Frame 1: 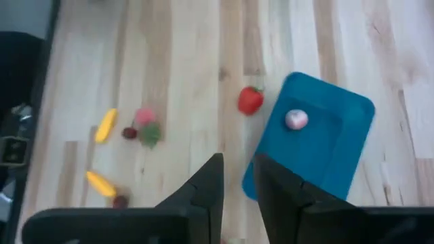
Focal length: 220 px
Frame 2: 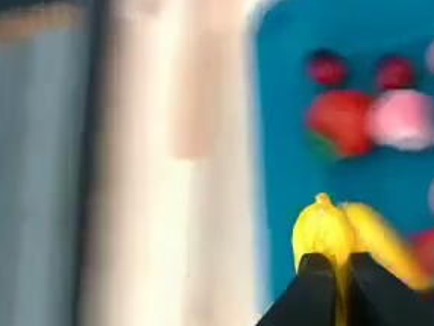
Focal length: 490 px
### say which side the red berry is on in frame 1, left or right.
left

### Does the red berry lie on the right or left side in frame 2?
right

